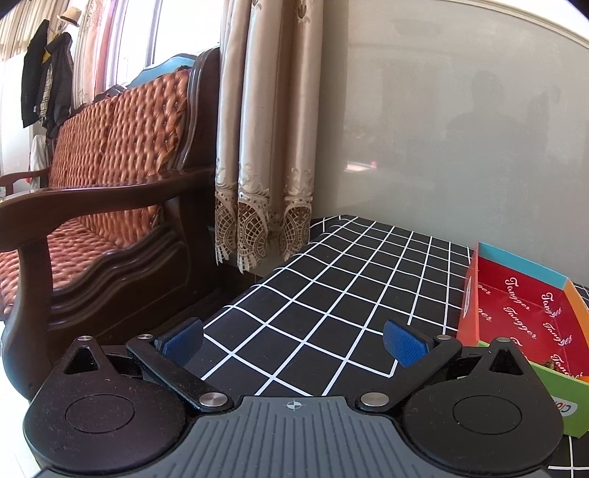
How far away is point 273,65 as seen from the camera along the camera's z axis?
1.424 ft

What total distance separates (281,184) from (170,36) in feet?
3.154

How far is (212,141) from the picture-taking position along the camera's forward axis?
596 millimetres

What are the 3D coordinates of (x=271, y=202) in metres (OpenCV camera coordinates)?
(-0.049, -0.108, 0.574)

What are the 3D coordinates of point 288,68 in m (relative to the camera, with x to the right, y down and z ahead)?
(-0.012, -0.380, 0.471)

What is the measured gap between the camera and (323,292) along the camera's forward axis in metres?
0.295

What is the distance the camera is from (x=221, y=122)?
19.05 inches

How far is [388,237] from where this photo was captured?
46.0 centimetres

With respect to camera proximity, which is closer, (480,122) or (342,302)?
(342,302)

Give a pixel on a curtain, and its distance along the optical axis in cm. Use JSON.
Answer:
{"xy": [264, 147], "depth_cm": 50.2}

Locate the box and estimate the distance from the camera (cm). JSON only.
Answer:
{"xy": [523, 309], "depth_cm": 26.9}

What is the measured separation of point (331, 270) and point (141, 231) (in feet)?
1.787

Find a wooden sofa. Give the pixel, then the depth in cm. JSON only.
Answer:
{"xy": [110, 191], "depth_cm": 38.1}

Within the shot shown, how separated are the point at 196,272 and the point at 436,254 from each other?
0.543m

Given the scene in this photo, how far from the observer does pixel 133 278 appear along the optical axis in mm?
520

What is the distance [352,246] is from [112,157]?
812 mm

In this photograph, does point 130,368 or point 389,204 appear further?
point 389,204

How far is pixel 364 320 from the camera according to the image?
253mm

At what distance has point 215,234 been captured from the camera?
1.903 feet

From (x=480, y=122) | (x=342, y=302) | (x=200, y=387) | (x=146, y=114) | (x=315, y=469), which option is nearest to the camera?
(x=315, y=469)
